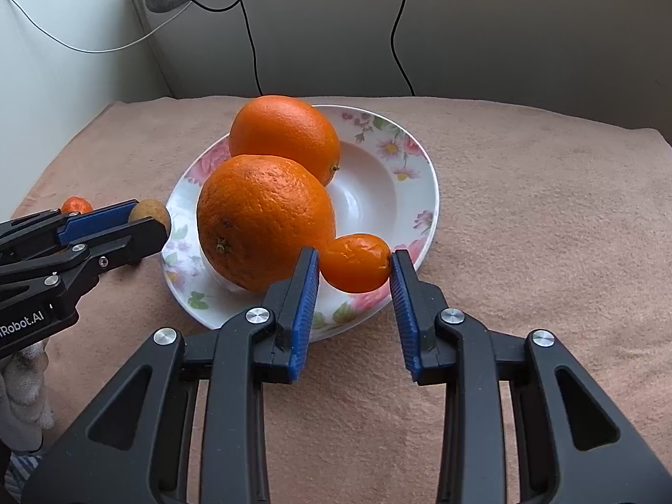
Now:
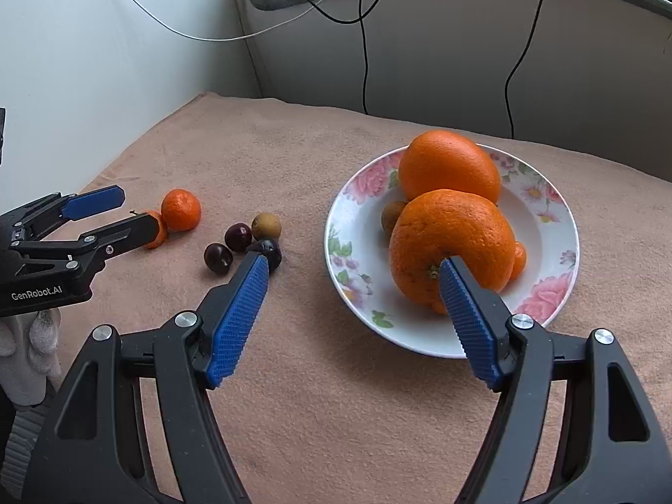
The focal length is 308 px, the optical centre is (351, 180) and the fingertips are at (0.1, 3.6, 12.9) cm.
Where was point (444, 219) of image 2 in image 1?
[223, 187]
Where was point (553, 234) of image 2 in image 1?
[409, 194]
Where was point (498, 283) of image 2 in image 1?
[293, 253]
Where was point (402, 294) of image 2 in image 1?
[217, 273]
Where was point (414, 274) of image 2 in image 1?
[210, 250]
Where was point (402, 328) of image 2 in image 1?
[217, 309]
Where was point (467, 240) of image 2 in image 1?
[243, 207]
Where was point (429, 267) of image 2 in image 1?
[216, 241]
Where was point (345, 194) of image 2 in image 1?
[187, 177]
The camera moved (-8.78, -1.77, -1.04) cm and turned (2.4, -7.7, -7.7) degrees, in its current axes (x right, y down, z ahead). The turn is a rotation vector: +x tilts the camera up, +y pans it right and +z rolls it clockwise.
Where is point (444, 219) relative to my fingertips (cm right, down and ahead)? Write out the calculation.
Same point in image 1: (223, 187)
Lens distortion: small
Corrected for the turn = (223, 187) rotated by (-2.4, 7.7, 7.7) degrees = (268, 186)
Parallax in x = 268 - 444 = -176 px
Pixels from centre = 268 - 351 = -83 px
Depth = (focal length * move right - pixels from centre * move ahead) / parallax = (308 * (-8.78) - (-83) * (-1.04)) / (-176) = (-2704.24 - 86.32) / (-176) = -2790.56 / (-176) = 15.9 cm
Right of the camera ≈ 5.0 cm
Down from the camera ≈ 2.1 cm
Offset = (right, down, depth) - fingertips = (5.0, 2.1, 15.9) - (0.1, 3.6, 12.9) = (4.9, -1.5, 3.0) cm
Between the fingers? no
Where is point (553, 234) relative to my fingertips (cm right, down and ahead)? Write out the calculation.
Same point in image 1: (409, 194)
Lens distortion: too large to triangulate
Depth ≈ 18.2 cm
Right of the camera ≈ 14.3 cm
Down from the camera ≈ 3.9 cm
Offset = (right, down, depth) - fingertips = (14.3, 3.9, 18.2) - (0.1, 3.6, 12.9) = (14.2, 0.3, 5.3) cm
Between the fingers? no
